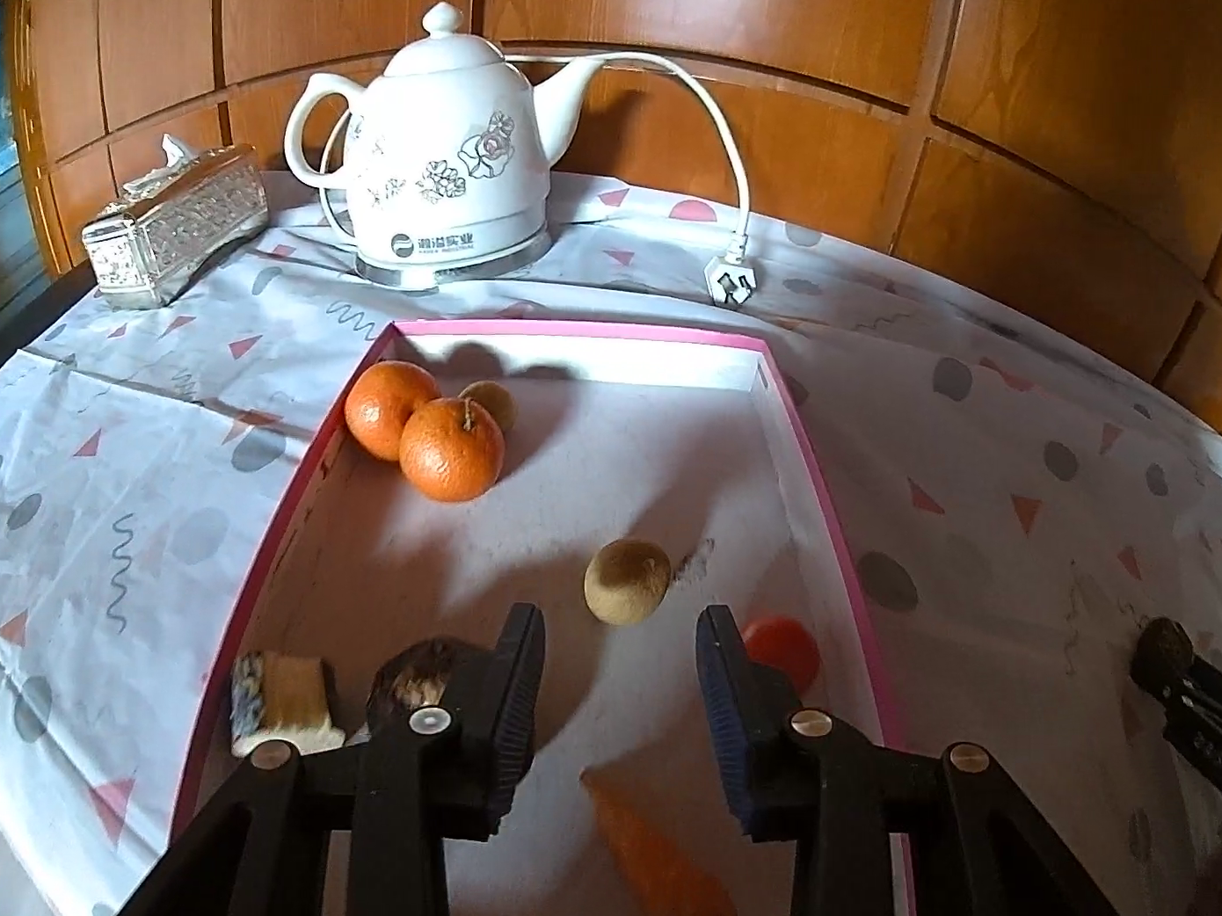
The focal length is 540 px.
- Which is closest to the camera between the silver tissue box and the small brown kiwi seen at (629,575)?
A. the silver tissue box
B. the small brown kiwi
- B
- Looking at the small brown kiwi seen at (629,575), how wide is it?
A. 3.6 cm
B. 2.4 cm
- B
